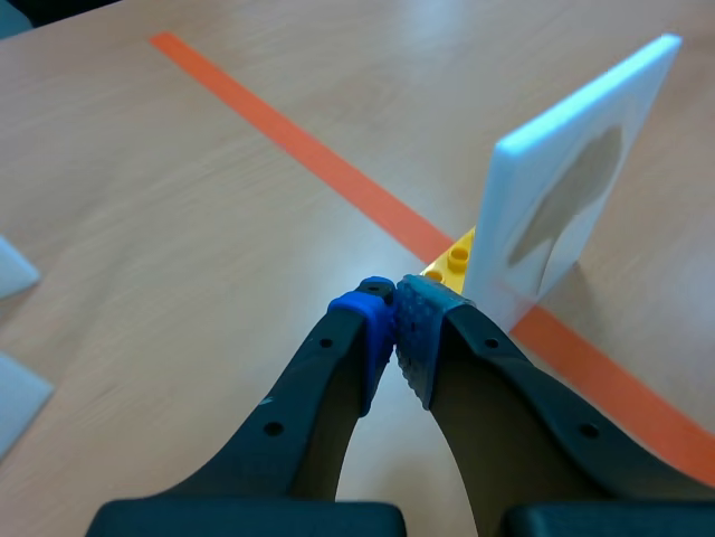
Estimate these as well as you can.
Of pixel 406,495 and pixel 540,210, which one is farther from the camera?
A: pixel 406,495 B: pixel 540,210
A
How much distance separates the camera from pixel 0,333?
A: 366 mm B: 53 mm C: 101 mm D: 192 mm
D
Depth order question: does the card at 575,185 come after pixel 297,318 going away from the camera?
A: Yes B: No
B
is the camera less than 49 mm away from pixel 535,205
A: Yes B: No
B
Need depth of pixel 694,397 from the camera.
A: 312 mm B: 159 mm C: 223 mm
B
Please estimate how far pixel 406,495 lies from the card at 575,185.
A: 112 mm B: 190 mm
A
